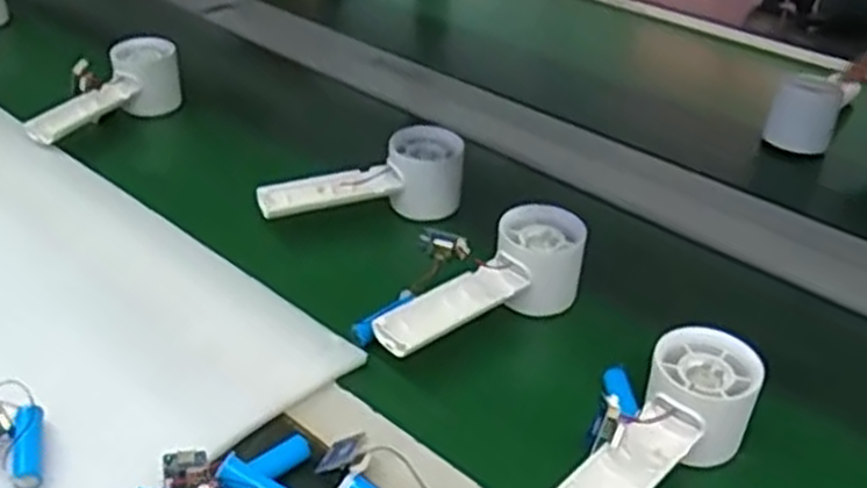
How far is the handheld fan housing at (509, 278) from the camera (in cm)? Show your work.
Edge pixels: (399, 358), (574, 213)
True size ≈ 14.9 cm
Size in pixels = sqrt((574 - 399)^2 + (358 - 213)^2) = 227 px
Focal length ≈ 880 px
Distance from the camera = focal length * true size / size in pixels = 880 * 14.9 / 227 = 57.8 cm
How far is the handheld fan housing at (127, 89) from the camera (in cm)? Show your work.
Edge pixels: (23, 124), (180, 84)
True size ≈ 14.6 cm
Size in pixels = sqrt((180 - 23)^2 + (124 - 84)^2) = 162 px
Distance from the camera = focal length * true size / size in pixels = 880 * 14.6 / 162 = 79.3 cm
